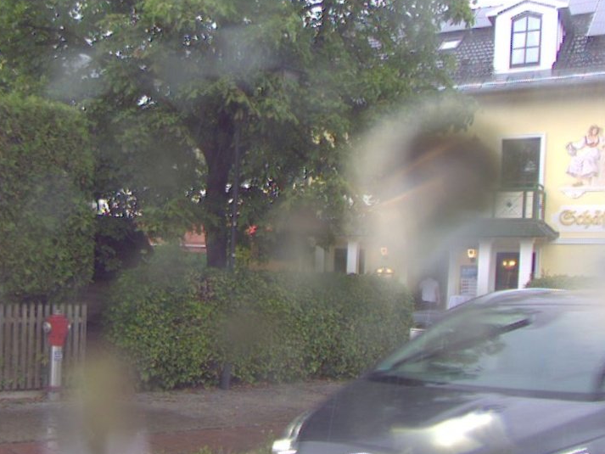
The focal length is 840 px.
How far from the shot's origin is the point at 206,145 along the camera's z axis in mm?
13365

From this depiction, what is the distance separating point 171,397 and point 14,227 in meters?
2.80

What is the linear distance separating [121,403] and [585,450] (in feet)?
20.9

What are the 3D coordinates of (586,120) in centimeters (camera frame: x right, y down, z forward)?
(704, -256, 2396)

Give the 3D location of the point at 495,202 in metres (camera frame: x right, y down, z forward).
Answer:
(4.73, -0.56, 23.19)

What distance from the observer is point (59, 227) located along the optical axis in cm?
951

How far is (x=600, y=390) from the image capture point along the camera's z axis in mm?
4796

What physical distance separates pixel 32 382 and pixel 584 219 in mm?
17711

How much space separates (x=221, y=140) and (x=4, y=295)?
5.15 m

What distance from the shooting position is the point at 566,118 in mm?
24093

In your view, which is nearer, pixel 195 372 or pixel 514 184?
pixel 195 372

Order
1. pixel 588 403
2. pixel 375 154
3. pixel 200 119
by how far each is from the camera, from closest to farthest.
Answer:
pixel 588 403 < pixel 375 154 < pixel 200 119

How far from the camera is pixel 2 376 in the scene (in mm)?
9099

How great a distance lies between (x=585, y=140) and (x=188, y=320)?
52.0ft

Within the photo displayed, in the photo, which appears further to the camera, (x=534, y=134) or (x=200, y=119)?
(x=534, y=134)

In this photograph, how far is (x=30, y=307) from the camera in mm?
9502

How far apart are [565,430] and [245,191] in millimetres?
9247

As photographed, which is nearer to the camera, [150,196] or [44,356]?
[44,356]

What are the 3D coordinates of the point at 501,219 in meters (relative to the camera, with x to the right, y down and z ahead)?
(4.88, -0.13, 23.12)

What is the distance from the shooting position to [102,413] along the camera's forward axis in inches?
337

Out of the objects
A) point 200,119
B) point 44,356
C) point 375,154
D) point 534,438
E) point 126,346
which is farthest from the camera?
point 200,119

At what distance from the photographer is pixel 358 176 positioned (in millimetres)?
14018

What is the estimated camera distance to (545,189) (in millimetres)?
24215
